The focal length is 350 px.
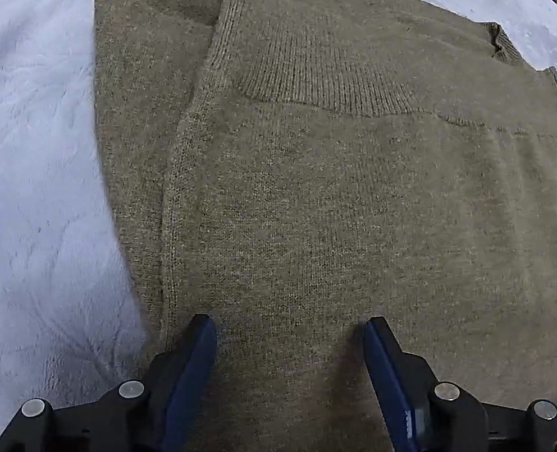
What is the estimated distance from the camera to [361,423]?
114mm

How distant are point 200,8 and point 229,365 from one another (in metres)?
0.162

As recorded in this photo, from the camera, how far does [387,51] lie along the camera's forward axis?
6.80 inches

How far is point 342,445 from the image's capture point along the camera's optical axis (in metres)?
0.110

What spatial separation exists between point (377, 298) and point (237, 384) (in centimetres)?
6.1

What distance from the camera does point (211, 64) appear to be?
133 mm

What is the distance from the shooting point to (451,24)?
21.2cm

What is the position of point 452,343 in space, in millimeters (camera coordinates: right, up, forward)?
(76, -51, 131)

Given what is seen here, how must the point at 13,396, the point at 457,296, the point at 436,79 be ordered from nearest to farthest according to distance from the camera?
the point at 13,396 → the point at 457,296 → the point at 436,79

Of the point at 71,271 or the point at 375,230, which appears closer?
the point at 71,271

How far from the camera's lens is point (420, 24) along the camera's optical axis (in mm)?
197

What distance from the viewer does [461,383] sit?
0.130m

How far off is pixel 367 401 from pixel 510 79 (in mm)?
255

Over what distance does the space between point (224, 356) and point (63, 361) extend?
5.8cm

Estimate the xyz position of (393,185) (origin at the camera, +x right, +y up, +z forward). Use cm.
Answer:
(4.9, 1.7, 14.0)

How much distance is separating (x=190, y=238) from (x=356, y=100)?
9.8 centimetres

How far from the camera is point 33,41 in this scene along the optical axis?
4.69 inches

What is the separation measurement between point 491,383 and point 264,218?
0.138 metres

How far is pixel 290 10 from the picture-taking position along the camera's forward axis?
0.532 feet

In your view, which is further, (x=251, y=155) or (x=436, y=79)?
(x=436, y=79)

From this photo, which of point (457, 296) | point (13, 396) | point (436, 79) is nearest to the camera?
point (13, 396)

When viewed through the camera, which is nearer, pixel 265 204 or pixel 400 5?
pixel 265 204

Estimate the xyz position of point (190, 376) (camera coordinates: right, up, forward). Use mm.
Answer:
(-24, -40, 84)
